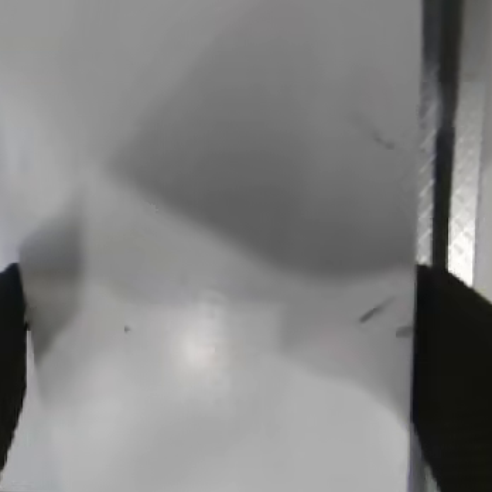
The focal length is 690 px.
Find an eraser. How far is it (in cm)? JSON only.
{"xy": [215, 67], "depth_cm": 10.6}
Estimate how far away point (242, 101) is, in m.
0.107
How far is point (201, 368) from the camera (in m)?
0.121
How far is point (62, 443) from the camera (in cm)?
12.8
